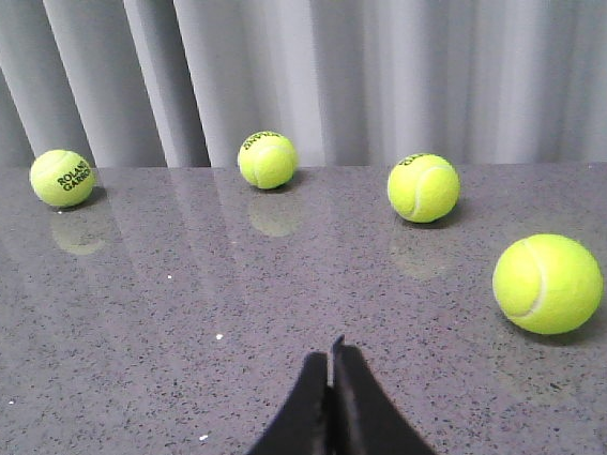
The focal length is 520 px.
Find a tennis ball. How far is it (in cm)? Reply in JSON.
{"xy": [547, 281], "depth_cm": 32.1}
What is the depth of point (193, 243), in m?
0.519
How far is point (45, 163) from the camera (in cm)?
60.0
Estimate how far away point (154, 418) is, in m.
0.322
